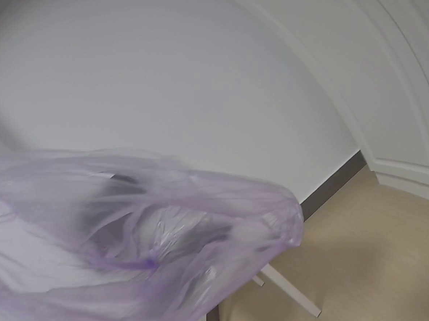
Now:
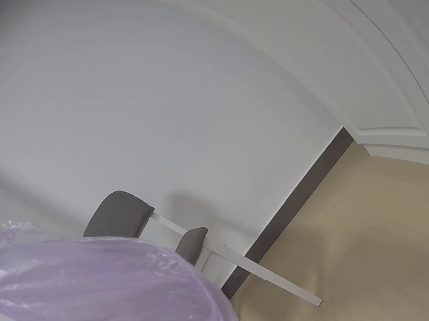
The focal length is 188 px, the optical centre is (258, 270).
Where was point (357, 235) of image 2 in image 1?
[360, 255]
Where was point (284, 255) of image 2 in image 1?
[284, 264]
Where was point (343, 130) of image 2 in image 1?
[359, 153]
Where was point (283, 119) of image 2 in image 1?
[305, 134]
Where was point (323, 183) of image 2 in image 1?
[329, 201]
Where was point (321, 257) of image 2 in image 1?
[323, 270]
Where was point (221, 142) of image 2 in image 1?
[243, 143]
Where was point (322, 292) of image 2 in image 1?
[321, 304]
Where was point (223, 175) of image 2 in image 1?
[238, 175]
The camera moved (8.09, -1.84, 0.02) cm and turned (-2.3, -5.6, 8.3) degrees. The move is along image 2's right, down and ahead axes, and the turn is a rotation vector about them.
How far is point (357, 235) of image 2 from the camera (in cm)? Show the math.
Same point in image 1: (360, 255)
Lens distortion: too large to triangulate
Estimated depth ~ 57.7 cm
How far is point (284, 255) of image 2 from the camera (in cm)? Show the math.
Same point in image 1: (284, 264)
Lens distortion: small
Corrected for the turn = (284, 264) rotated by (2.3, 5.6, -8.3) degrees = (301, 251)
Disparity in x = 301 - 284 = 17 px
Pixels from centre = 301 - 258 = 43 px
Depth = (focal length * move right - pixels from centre * move ahead) / disparity = (188 * 8.09 - 43 * 0.02) / 17 = (1520.92 - 0.86) / 17 = 1520.06 / 17 = 89.4 cm
